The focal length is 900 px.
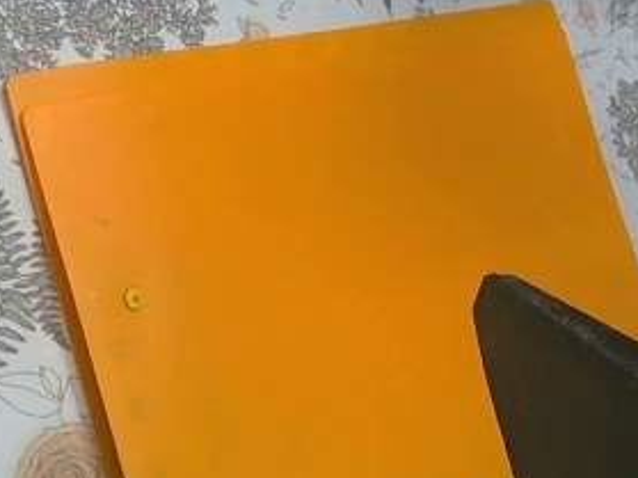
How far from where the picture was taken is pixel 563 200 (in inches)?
18.48

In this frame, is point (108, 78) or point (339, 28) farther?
point (339, 28)

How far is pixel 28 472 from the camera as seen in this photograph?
0.295m

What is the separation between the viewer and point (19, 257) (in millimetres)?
301

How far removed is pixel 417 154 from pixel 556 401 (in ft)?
0.973

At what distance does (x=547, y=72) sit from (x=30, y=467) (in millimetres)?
328

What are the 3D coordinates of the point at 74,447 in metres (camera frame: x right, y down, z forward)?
(-0.084, 0.071, 0.305)

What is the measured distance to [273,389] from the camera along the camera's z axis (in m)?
0.344

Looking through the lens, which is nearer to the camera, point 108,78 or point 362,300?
point 108,78

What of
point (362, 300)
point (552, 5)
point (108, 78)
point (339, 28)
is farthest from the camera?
point (552, 5)

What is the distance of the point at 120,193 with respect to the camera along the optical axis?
0.320 metres

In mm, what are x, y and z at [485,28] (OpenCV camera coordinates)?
(83, -106, 456)

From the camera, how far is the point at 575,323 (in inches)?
4.76

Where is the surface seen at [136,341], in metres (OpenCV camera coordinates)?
(-0.065, 0.036, 0.313)

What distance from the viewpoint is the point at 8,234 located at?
0.983 ft

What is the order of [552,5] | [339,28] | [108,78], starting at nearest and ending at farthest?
1. [108,78]
2. [339,28]
3. [552,5]

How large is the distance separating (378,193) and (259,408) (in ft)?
0.362

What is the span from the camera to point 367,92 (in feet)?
1.314

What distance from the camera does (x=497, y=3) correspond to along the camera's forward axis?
1.534 ft

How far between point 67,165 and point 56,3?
0.208 ft

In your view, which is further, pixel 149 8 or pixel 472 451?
pixel 472 451

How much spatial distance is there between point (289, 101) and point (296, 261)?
67 mm

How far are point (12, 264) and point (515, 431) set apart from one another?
21.1 centimetres
